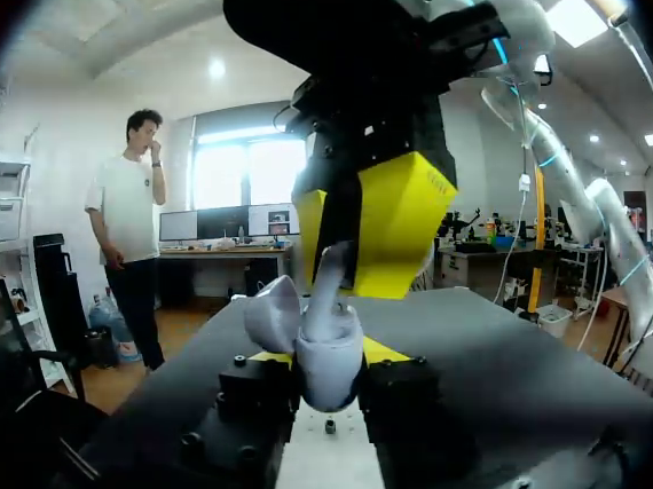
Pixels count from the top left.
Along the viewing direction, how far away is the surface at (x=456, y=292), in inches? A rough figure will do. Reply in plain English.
The camera is separated from the surface at (x=456, y=292) by 24in.
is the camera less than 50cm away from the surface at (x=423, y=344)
yep
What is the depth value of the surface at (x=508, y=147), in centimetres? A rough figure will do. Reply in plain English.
In camera coordinates, the surface at (x=508, y=147) has a depth of 247cm.
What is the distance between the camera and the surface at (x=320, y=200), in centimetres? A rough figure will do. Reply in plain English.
The depth of the surface at (x=320, y=200) is 9cm.
